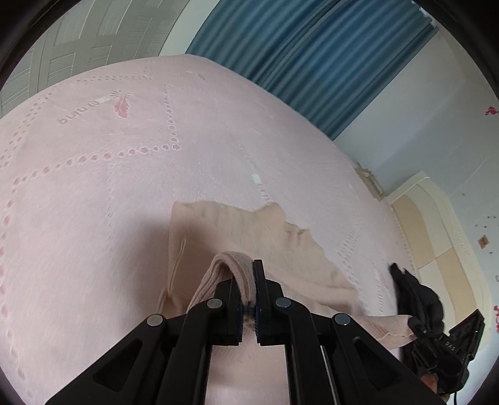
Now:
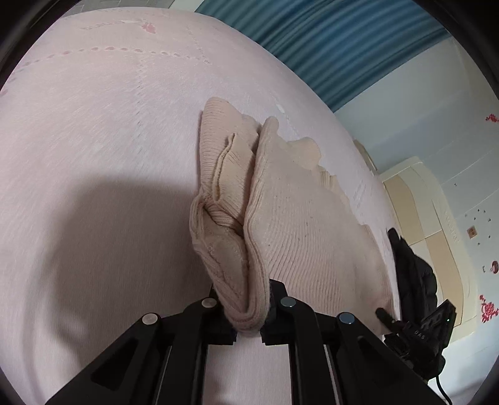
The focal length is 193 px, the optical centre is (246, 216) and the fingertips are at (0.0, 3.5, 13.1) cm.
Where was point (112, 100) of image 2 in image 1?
[90, 237]
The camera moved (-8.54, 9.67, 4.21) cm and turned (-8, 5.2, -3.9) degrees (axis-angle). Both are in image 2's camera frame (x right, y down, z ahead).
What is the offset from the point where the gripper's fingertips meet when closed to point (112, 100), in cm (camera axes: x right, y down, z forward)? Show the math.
In image 1: (90, 237)
Lens distortion: too large to triangulate
Estimated depth ≈ 12.2 cm
Right of the camera ≈ -12.6 cm
Down from the camera ≈ -10.9 cm
From the fingertips = (right, down, depth) - fingertips = (-12.6, -10.9, 12.2) - (0.0, 3.5, 13.1) = (-12.6, -14.4, -0.9) cm
Between the fingers? no
